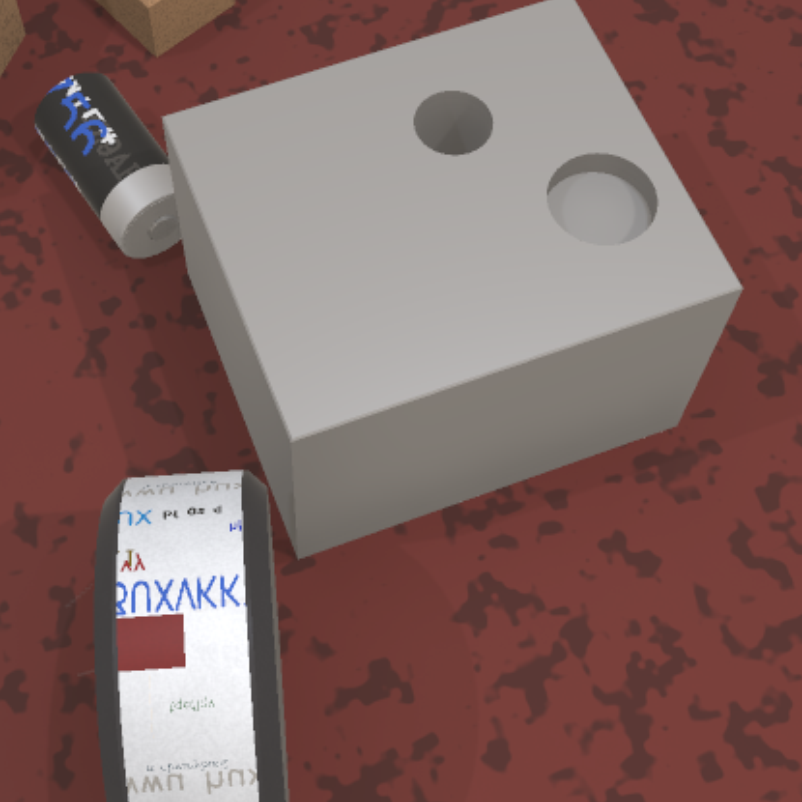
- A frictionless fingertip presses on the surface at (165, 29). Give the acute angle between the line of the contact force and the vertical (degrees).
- 90°
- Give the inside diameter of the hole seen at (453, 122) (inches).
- 0.7 inches
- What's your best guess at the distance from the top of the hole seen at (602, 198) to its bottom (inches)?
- 0.3 inches
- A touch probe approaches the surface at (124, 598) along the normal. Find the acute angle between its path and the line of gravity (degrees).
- 6°
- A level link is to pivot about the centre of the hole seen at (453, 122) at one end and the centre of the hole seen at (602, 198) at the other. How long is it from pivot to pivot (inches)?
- 1.6 inches
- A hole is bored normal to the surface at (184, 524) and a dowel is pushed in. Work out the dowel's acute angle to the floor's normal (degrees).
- 26°
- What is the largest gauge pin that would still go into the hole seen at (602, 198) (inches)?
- 1.0 inches
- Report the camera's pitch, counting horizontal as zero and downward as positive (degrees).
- 64°
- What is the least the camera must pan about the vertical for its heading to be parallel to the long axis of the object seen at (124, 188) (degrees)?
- 40°
